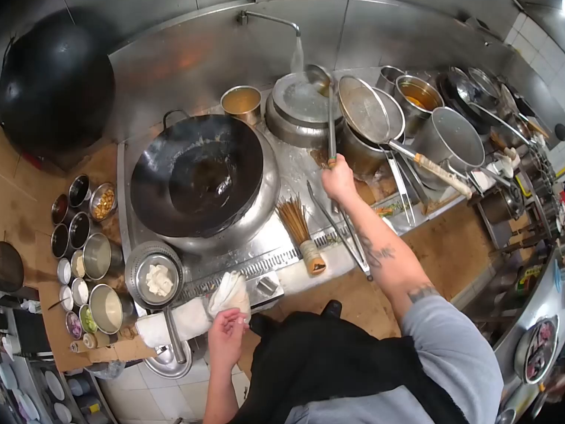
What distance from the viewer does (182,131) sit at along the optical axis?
718 millimetres

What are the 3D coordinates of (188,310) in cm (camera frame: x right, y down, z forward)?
(-29.6, 31.0, 62.8)

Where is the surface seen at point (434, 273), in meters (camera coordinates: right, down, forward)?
(1.097, 0.446, 1.346)

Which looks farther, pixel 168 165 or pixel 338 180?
pixel 168 165

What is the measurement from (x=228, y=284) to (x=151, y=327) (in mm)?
313

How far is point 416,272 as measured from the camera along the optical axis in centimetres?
35.2

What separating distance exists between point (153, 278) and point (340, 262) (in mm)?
628

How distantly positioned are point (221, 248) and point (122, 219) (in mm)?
436

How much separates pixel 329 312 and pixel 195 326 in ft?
3.07

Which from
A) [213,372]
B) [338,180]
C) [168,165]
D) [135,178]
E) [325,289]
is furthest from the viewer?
[325,289]

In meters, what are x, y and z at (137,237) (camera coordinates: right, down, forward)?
(-0.563, 0.100, 0.757)

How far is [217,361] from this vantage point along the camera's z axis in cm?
36.6

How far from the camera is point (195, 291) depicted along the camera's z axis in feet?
2.38

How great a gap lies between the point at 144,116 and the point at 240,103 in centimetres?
46.0

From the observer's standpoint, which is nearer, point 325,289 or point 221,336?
point 221,336

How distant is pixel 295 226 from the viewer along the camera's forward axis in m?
0.75

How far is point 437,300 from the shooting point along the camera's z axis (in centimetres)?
27.3

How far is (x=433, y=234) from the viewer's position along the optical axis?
144.8cm

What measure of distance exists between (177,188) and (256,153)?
0.30 meters

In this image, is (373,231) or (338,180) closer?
(373,231)

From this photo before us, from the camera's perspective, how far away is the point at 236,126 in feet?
2.38

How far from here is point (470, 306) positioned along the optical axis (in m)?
1.22

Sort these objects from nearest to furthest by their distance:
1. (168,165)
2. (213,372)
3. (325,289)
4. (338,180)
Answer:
(213,372) < (338,180) < (168,165) < (325,289)
